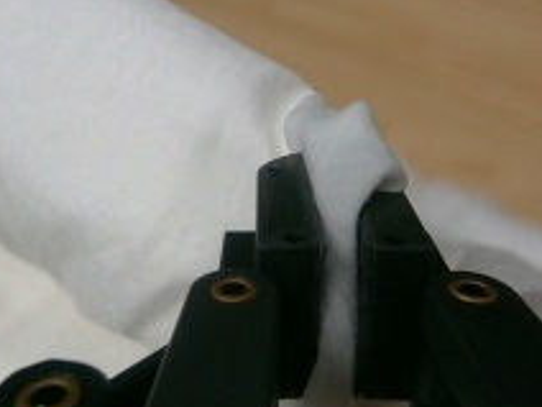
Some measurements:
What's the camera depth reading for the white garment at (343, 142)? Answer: ~10.2 centimeters.
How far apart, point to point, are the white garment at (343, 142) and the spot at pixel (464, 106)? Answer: ~17.5 centimeters.
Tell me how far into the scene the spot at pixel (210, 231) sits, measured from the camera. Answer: ~12.1 centimeters.
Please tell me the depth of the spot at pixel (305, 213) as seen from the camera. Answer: ~8.5 centimeters.
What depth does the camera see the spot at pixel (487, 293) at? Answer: ~7.3 centimeters.
